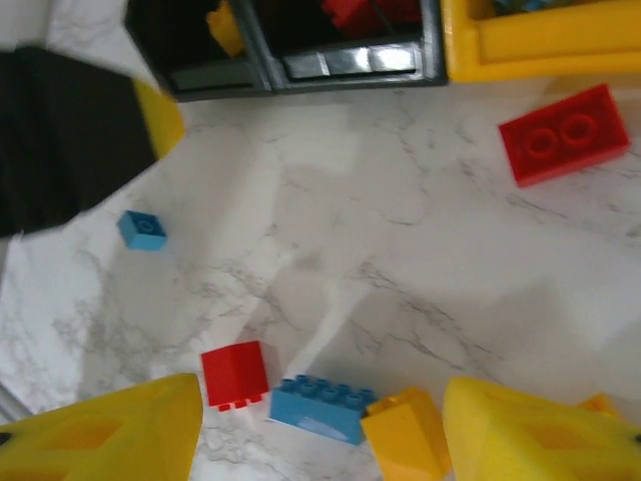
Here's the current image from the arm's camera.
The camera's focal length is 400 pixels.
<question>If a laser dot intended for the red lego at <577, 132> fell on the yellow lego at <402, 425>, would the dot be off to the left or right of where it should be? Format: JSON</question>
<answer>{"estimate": "left"}</answer>
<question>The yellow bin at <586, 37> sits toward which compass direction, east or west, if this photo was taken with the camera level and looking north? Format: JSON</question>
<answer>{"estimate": "east"}</answer>
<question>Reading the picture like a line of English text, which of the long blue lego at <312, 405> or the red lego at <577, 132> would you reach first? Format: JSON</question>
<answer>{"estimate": "the long blue lego"}</answer>
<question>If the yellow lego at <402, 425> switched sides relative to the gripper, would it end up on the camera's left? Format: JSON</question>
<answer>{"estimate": "yes"}</answer>
